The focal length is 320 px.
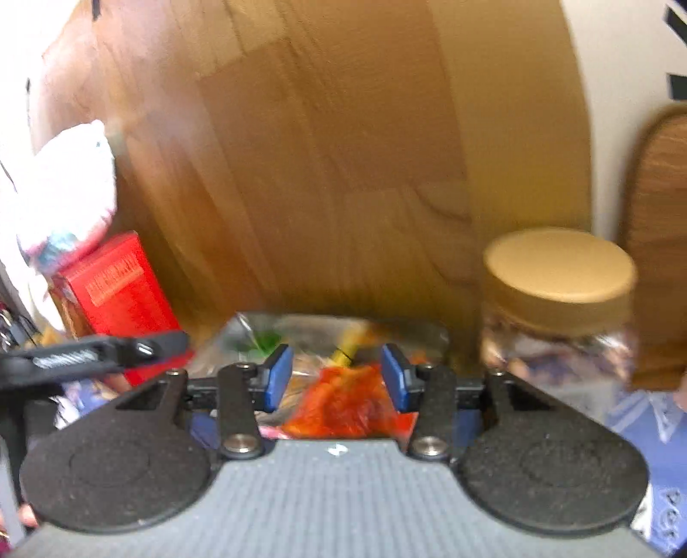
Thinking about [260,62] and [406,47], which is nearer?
[406,47]

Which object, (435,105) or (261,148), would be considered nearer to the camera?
(435,105)

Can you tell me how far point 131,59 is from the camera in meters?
0.20

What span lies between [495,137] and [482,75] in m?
0.04

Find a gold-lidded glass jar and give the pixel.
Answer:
(558, 300)

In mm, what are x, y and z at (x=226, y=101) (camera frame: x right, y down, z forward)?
(-83, -130, 199)

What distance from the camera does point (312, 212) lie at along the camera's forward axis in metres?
0.23

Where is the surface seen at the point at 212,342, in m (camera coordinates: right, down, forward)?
(-0.108, 0.054, 0.251)

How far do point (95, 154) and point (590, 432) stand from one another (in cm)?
34.6

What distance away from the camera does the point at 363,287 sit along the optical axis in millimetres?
247

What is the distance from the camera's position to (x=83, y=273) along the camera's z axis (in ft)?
0.70

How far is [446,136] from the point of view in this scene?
163 millimetres

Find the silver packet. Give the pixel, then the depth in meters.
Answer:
(300, 334), 0.259 meters

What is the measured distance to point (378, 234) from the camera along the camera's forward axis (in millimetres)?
217

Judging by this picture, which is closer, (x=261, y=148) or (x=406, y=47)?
(x=406, y=47)

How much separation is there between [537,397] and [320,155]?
184 millimetres

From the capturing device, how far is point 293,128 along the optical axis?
19.5cm

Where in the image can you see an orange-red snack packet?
(343, 406)

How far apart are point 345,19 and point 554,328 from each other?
198 mm

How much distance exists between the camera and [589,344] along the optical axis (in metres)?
0.11
